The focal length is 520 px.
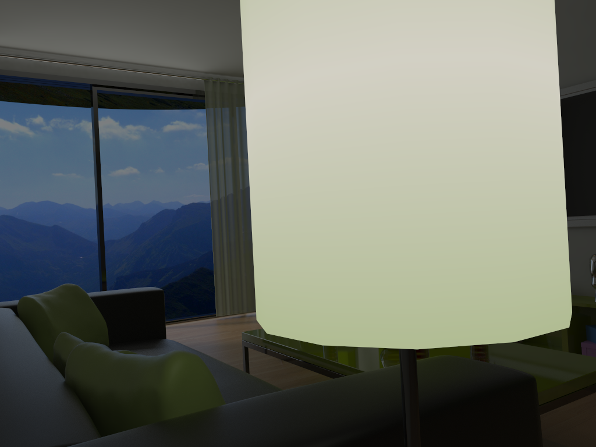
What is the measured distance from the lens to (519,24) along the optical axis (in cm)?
37

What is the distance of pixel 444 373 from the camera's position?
1.02m

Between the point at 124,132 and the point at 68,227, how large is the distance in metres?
2.33

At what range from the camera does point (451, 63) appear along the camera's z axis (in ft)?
1.16

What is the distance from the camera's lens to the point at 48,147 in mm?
10449

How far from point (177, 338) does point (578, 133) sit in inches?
140

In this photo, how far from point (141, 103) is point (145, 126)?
1.60 ft

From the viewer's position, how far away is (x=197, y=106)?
11.5 m

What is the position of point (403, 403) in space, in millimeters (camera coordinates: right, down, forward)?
(99, 169, 485)

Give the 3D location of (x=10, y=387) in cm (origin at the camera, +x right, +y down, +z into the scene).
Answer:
(-61, 35, 109)

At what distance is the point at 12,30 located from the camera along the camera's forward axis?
4149 mm

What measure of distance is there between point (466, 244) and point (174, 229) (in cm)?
1138

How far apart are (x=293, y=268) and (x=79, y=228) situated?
11.3 m

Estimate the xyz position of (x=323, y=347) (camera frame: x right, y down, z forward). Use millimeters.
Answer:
(126, 601, 2508)

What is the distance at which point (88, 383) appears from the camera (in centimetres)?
108

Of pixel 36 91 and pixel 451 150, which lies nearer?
pixel 451 150

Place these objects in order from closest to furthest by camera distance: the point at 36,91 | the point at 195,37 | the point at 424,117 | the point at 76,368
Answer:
the point at 424,117
the point at 76,368
the point at 195,37
the point at 36,91

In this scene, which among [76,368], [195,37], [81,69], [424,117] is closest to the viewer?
[424,117]

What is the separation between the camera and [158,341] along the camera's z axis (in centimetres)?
278

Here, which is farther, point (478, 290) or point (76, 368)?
point (76, 368)

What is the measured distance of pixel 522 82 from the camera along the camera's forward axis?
0.37 metres

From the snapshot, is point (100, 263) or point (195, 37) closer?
point (195, 37)

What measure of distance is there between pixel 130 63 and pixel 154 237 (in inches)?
261
